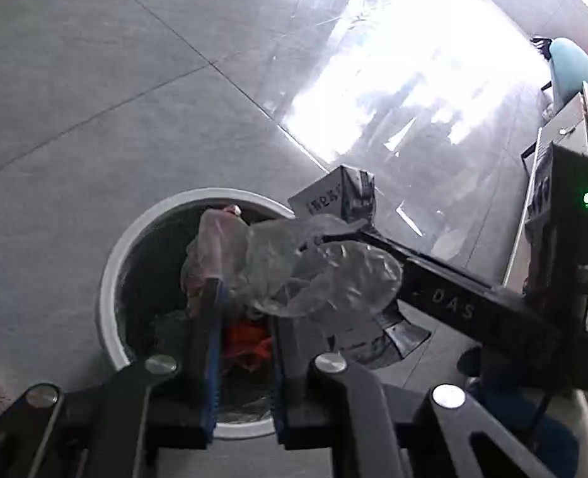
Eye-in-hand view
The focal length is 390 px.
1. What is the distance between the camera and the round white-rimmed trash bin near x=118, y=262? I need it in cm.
Depth: 32.5 cm.
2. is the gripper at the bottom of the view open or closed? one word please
open
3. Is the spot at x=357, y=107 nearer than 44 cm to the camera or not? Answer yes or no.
no
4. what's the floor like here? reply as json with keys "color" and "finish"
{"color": "grey", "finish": "shiny tile"}
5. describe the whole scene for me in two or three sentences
a black gripper is reaching over a round bin with a pale rim that has crumpled clear plastic and something red in it. another black robot arm marked "DAS" comes in from the right, next to the clear plastic and some dark, crinkled packaging. the floor is grey tile with a bright reflection on it.
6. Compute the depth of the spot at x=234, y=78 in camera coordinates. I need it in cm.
Around 87.3 cm.
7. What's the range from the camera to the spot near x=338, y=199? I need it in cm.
It's 23.2 cm away.
